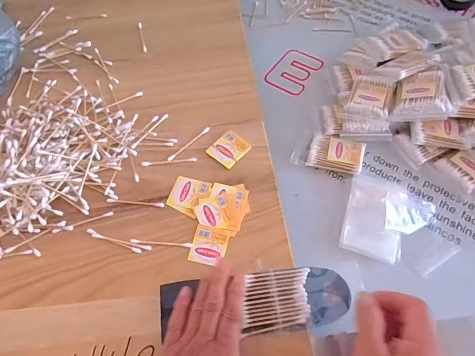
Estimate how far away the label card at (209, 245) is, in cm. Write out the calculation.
Endpoints: (213, 228), (204, 264)
Actual span: about 4.2 cm
Span in pixels = sqrt((213 - 204)^2 + (264 - 228)^2) = 37 px
Focal length: about 350 px
Distance = focal length * actual span / span in pixels = 350 * 4.2 / 37 = 39.7 cm
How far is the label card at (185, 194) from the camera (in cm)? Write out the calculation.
Endpoints: (197, 179), (181, 212)
Actual span: about 4.5 cm
Span in pixels = sqrt((197 - 181)^2 + (212 - 179)^2) = 37 px
Distance = focal length * actual span / span in pixels = 350 * 4.5 / 37 = 42.6 cm
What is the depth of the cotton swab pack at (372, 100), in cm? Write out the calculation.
Endpoints: (344, 104), (388, 115)
Actual span: about 6.4 cm
Span in pixels = sqrt((388 - 344)^2 + (115 - 104)^2) = 45 px
Distance = focal length * actual span / span in pixels = 350 * 6.4 / 45 = 49.8 cm
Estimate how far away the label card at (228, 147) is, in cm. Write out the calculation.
Endpoints: (216, 161), (241, 136)
Actual span: about 4.5 cm
Span in pixels = sqrt((241 - 216)^2 + (161 - 136)^2) = 35 px
Distance = focal length * actual span / span in pixels = 350 * 4.5 / 35 = 45.0 cm
